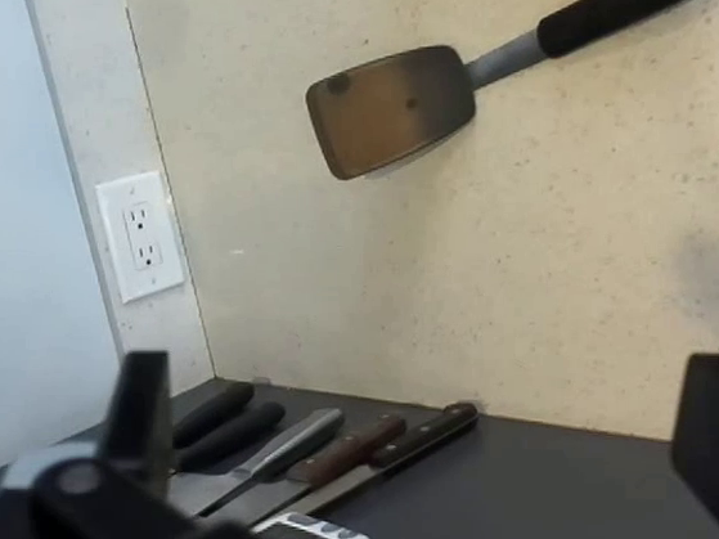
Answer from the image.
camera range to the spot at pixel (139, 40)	98.9 centimeters
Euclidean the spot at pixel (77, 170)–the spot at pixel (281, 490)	44.2 centimeters
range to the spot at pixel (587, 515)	62.5 centimeters
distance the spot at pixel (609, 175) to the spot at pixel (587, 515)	22.3 centimeters
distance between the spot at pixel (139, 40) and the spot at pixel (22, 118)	15.3 centimeters
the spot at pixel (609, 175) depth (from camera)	65.6 centimeters
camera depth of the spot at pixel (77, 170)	96.0 centimeters
